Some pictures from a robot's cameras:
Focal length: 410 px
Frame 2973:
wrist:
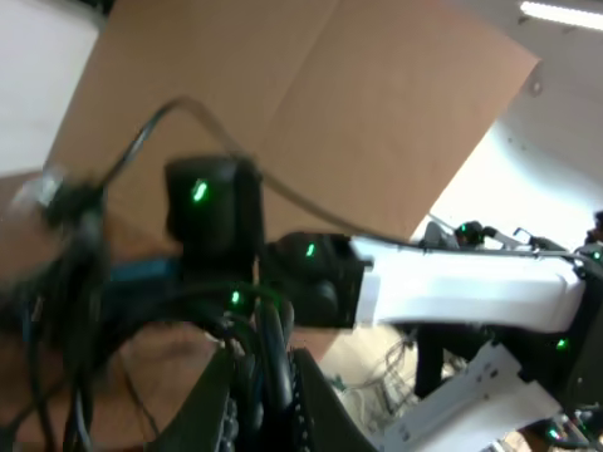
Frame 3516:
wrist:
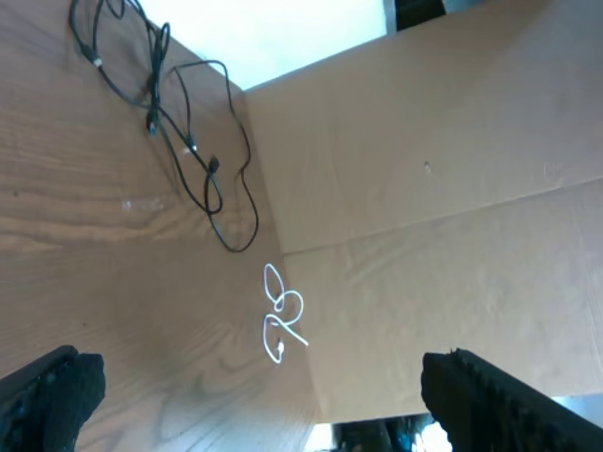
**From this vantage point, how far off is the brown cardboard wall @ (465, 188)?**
Around 87.1 centimetres

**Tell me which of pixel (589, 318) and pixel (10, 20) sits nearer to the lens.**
Pixel (10, 20)

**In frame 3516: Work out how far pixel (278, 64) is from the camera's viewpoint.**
Around 90.6 centimetres

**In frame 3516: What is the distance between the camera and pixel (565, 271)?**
Around 83.9 centimetres

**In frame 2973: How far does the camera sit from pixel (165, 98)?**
Around 86.8 centimetres

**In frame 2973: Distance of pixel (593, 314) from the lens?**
Around 31.2 centimetres

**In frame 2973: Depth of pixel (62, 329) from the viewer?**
Around 25.4 centimetres

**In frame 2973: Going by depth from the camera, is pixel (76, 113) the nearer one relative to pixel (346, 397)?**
Yes

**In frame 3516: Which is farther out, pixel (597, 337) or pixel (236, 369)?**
Pixel (597, 337)

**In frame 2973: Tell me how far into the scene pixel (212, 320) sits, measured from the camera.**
Around 28.5 centimetres

